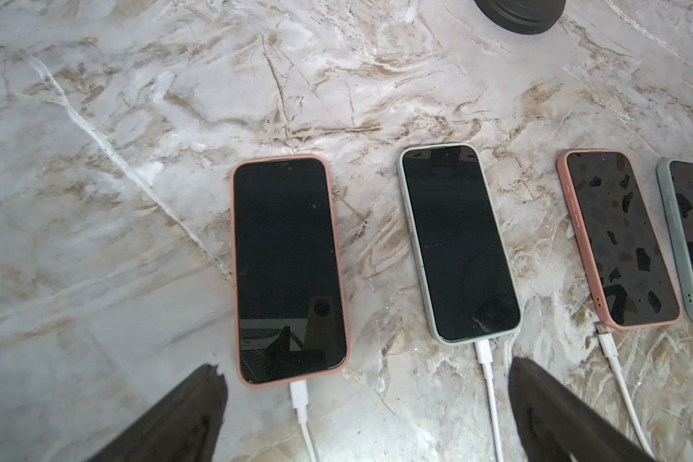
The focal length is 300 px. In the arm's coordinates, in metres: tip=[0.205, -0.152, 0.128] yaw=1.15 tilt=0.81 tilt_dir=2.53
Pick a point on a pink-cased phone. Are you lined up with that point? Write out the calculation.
Pink-cased phone: at (290, 267)
Spot straight below the gripper: (336, 345)
Gap right in the picture ~ -0.033 m
Gap up in the picture ~ 0.048 m
Picture right, in the arm's axes = (cos(yaw), sin(yaw)) = (cos(1.15), sin(1.15)) = (0.408, 0.913)
Picture up, in the arm's axes = (-sin(yaw), cos(yaw)) = (-0.913, 0.408)
Move = gap right * picture right + gap up * picture up = -0.033 * (0.408, 0.913) + 0.048 * (-0.913, 0.408) = (-0.057, -0.011) m
Goal = tip + move = (0.205, -0.152) + (-0.057, -0.011) = (0.148, -0.163) m
Distance to move = sqrt((-0.057)**2 + (-0.011)**2) = 0.058 m
Lined up (within 0.02 m)? 0.058 >= 0.02, so no
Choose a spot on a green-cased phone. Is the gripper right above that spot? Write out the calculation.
Green-cased phone: at (459, 243)
Spot straight below the gripper: (336, 345)
Gap right in the picture ~ 0.095 m
Gap up in the picture ~ 0.067 m
Picture right, in the arm's axes = (cos(yaw), sin(yaw)) = (cos(1.15), sin(1.15)) = (0.408, 0.913)
Picture up, in the arm's axes = (-sin(yaw), cos(yaw)) = (-0.913, 0.408)
Move = gap right * picture right + gap up * picture up = 0.095 * (0.408, 0.913) + 0.067 * (-0.913, 0.408) = (-0.022, 0.114) m
Goal = tip + move = (0.205, -0.152) + (-0.022, 0.114) = (0.183, -0.038) m
Distance to move = sqrt((-0.022)**2 + 0.114**2) = 0.116 m
Lined up (within 0.02 m)? 0.116 >= 0.02, so no
